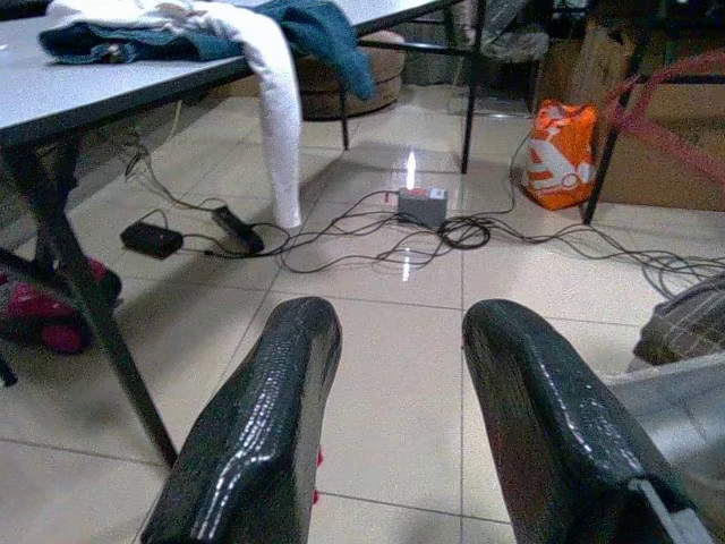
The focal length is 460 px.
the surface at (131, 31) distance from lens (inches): 24.0
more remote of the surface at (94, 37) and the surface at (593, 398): surface at (94, 37)
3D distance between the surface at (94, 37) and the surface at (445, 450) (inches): 34.4
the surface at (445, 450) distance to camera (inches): 34.9
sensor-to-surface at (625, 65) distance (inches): 50.4
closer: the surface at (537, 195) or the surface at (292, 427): surface at (292, 427)
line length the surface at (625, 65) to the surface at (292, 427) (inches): 61.0
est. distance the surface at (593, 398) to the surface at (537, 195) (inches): 62.7
